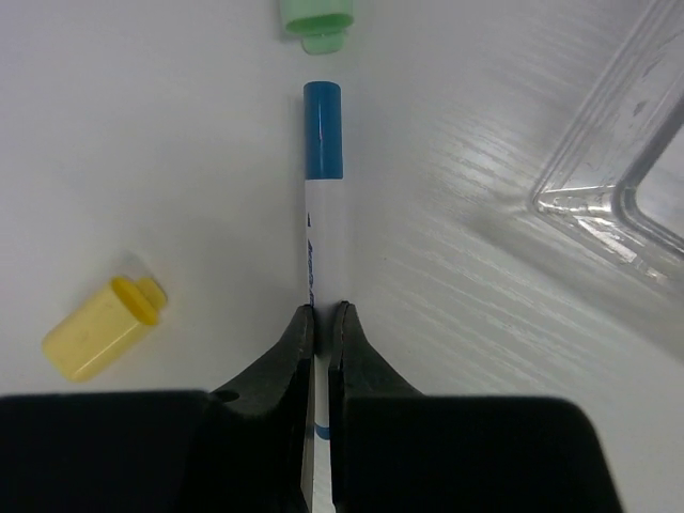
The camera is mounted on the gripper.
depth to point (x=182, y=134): 15.5 cm
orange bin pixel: Not in this picture
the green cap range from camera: 13.4 cm
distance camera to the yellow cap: 15.1 cm
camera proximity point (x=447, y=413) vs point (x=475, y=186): Point (x=447, y=413)
